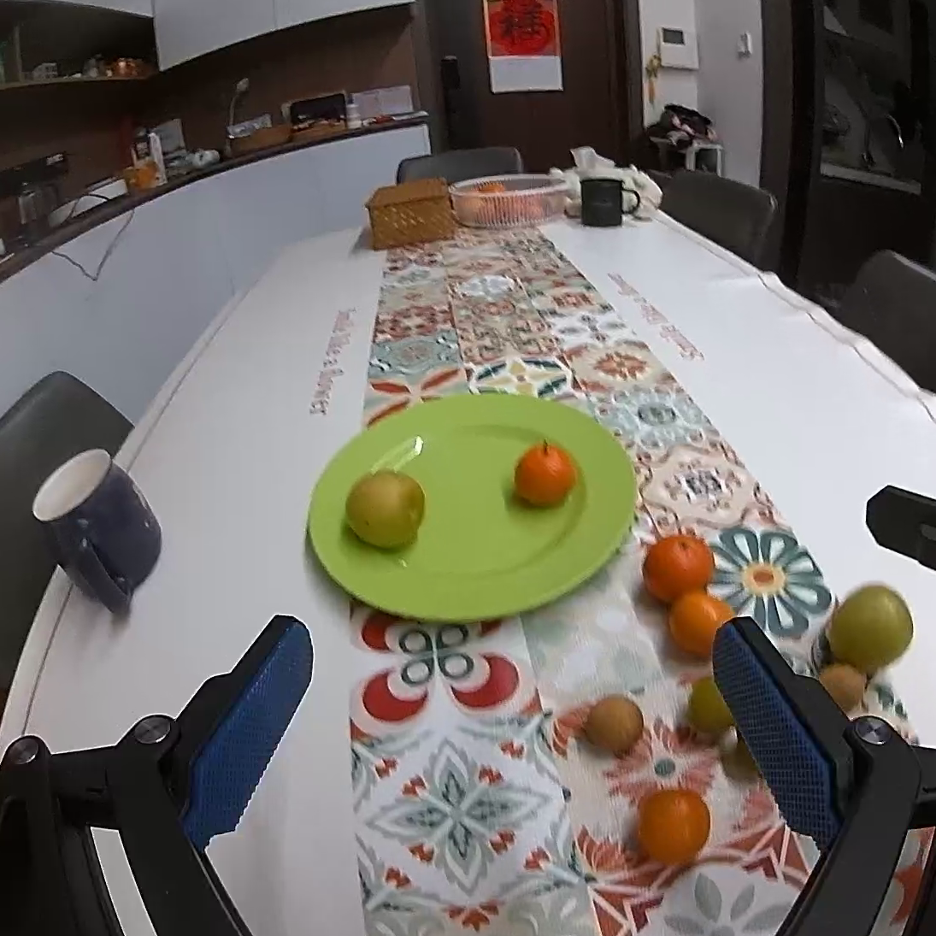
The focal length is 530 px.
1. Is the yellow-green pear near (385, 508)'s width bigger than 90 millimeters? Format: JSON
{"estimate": false}
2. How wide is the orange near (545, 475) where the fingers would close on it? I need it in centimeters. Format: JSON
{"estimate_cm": 4.2}
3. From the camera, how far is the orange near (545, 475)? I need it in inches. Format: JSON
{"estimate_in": 13.0}
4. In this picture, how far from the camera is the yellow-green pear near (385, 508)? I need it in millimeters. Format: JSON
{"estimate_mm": 303}
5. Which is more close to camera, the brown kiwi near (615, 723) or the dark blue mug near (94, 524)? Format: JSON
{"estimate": "brown kiwi"}
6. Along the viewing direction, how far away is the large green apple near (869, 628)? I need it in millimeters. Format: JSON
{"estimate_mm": 212}
